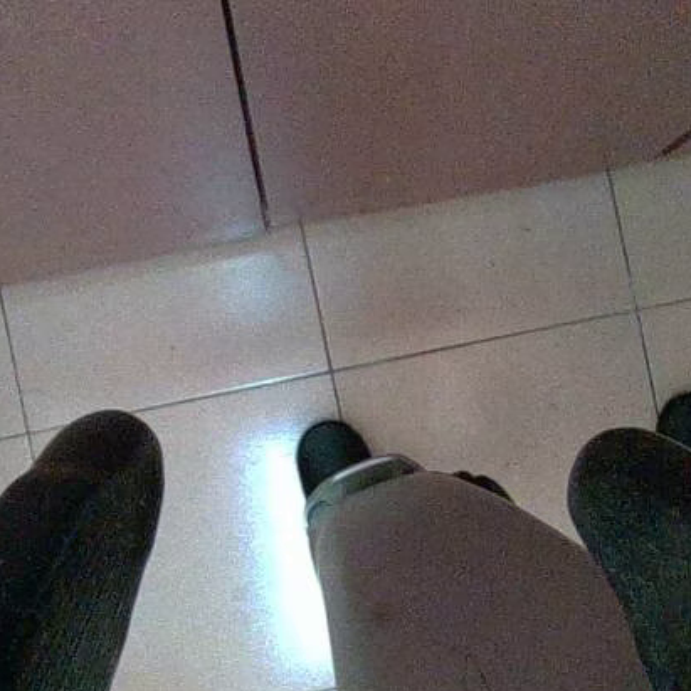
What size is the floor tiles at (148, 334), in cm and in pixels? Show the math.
True span: about 27.3 cm
Edge pixels: (17, 364), (311, 299)
Apparent span = sqrt((311 - 17)^2 + (364 - 299)^2) = 301 px
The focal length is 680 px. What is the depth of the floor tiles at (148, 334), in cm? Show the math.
Distance = focal length * true span / apparent span = 680 * 27.3 / 301 = 61.7 cm
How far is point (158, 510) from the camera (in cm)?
10.3
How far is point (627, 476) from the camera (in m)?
0.09
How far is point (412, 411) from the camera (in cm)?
61.7
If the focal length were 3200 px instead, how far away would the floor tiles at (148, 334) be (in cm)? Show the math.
Distance = focal length * true span / apparent span = 3200 * 27.3 / 301 = 290.2 cm
